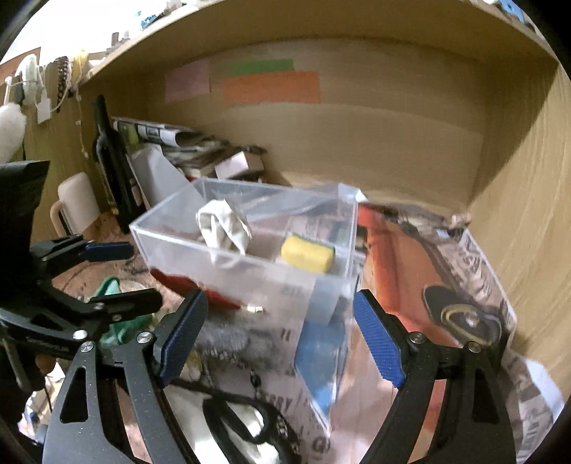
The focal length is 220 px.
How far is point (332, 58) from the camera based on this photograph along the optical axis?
277 mm

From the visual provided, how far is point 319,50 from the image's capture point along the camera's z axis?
0.900 feet

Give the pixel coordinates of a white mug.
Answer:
[76, 199]

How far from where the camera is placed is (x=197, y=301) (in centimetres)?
9.7

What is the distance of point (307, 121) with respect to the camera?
1.193 ft

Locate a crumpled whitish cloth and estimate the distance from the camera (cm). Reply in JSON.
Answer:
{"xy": [223, 228], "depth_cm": 26.9}

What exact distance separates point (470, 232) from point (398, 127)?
23.1cm

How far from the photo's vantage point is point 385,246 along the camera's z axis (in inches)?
12.32

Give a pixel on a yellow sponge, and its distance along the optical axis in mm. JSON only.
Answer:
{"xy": [306, 253], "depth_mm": 255}

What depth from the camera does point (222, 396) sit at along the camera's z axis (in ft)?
0.421

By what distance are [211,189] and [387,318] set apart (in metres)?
0.334

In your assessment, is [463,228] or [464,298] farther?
[463,228]

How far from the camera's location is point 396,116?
29.6 centimetres

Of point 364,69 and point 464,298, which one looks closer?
point 464,298

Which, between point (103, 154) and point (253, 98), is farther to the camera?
point (253, 98)

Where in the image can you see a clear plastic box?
[246,264]

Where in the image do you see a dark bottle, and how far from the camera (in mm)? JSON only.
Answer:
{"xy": [110, 160], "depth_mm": 298}

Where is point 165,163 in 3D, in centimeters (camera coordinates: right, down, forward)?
(-21.8, -13.8, 36.2)

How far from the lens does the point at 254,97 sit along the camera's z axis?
369mm

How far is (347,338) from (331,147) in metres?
0.321

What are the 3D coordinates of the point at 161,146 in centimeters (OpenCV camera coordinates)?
(-23.5, -17.8, 36.4)

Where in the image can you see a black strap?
(242, 420)

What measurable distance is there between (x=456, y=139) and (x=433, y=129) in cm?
4.9
